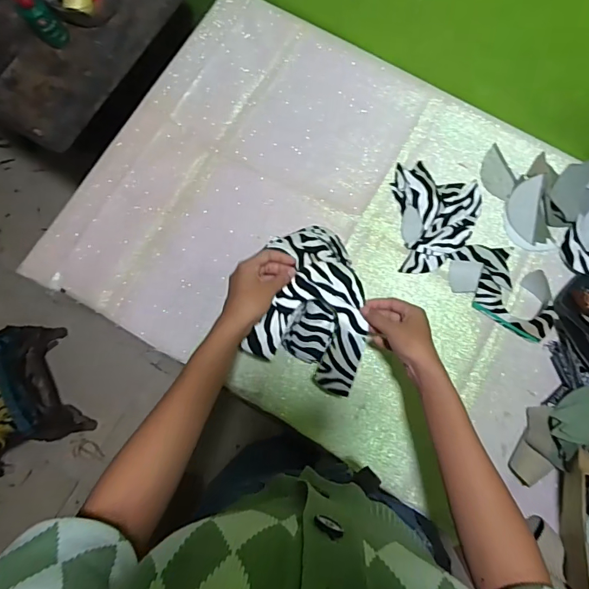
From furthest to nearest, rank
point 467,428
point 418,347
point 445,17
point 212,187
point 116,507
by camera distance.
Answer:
point 212,187 > point 445,17 > point 418,347 > point 467,428 > point 116,507

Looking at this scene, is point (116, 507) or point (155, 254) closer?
point (116, 507)

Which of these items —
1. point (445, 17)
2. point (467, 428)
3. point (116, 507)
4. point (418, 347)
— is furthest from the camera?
point (445, 17)

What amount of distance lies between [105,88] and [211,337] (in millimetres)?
574

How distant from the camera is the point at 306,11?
0.709 m

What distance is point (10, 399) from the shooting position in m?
1.141

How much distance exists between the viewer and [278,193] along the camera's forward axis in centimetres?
72.1

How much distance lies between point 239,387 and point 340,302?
0.218 meters

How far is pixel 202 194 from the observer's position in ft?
2.407

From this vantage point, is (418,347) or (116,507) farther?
(418,347)

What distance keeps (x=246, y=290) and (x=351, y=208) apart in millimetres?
264

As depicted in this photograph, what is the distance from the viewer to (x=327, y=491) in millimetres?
412

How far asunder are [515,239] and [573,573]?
46.6 centimetres

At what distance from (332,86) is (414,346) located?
48.3cm

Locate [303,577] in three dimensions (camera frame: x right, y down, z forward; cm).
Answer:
(0.7, 16.5, 26.6)

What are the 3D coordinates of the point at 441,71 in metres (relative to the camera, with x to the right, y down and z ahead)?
(0.248, -0.374, 0.678)

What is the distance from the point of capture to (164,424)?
44.3 cm

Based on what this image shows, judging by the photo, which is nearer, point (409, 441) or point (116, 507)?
point (116, 507)

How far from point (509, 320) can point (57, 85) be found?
2.852ft

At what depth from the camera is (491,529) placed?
0.398 m

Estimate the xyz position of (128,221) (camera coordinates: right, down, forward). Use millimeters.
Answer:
(-270, -123, 740)

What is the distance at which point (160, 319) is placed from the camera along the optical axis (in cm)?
71.4

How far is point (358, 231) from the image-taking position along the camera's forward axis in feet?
2.259
